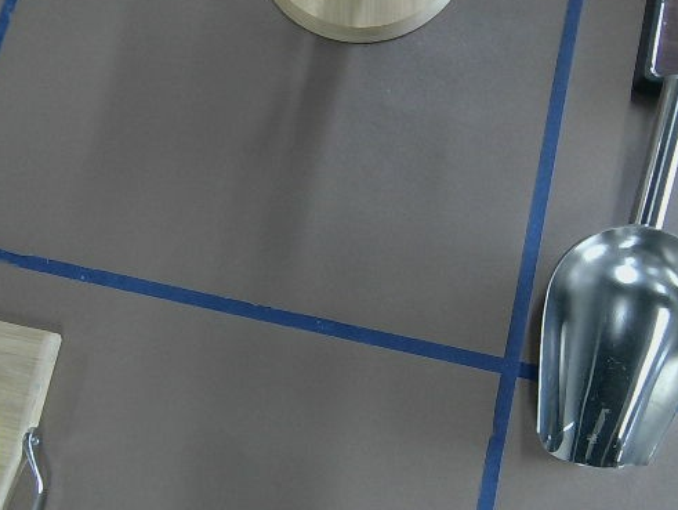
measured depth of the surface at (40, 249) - 42.8cm
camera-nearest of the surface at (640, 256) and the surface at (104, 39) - the surface at (640, 256)
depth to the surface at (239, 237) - 42.9cm
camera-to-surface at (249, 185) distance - 43.6cm
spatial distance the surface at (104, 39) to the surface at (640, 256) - 38.8cm
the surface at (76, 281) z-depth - 42.4cm
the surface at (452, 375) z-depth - 40.9cm
